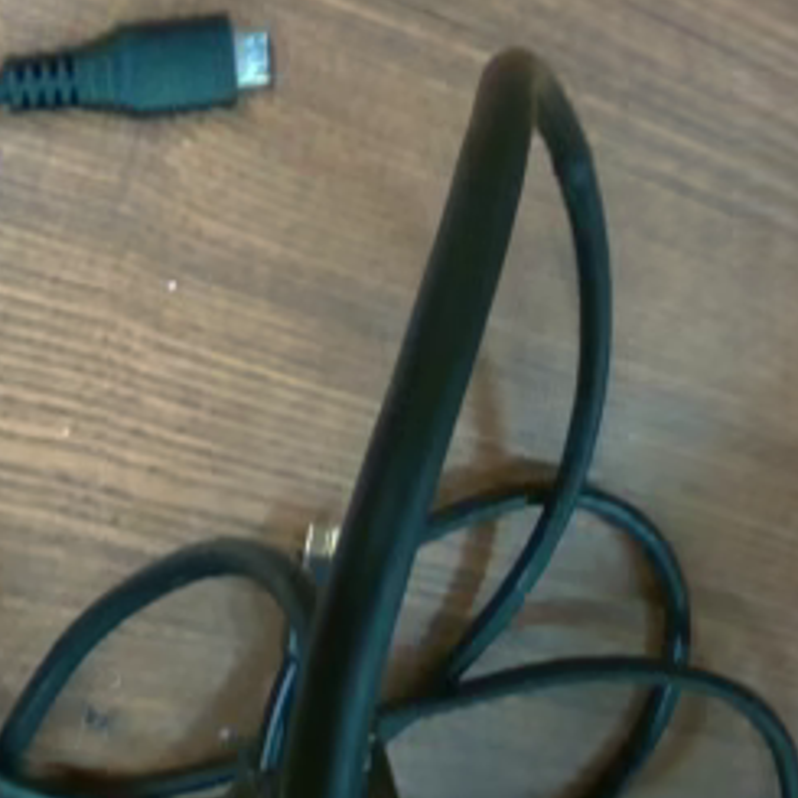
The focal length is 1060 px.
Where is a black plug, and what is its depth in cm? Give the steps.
Location: (180, 63)
Opposite edges: (8, 83), (267, 56)
Apparent span = √((267 - 8)² + (83 - 56)²) = 260 px
Real span ≈ 4.5 cm
Depth = focal length × real span / apparent span = 1060 × 4.5 / 260 = 18.3 cm
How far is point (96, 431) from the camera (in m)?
0.197
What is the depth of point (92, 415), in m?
0.196
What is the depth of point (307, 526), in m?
0.214
